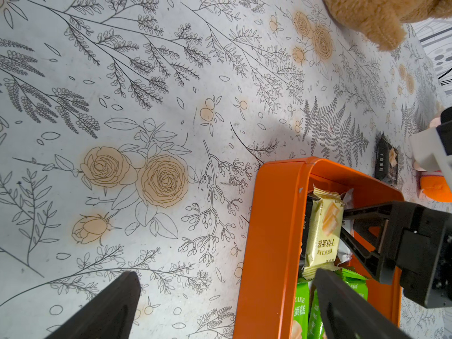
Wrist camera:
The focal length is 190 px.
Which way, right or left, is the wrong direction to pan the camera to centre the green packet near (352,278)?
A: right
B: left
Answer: B
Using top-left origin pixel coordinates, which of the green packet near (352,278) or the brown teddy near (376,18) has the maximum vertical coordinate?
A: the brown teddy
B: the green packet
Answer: B
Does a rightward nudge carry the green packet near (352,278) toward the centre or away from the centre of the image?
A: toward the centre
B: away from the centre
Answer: B
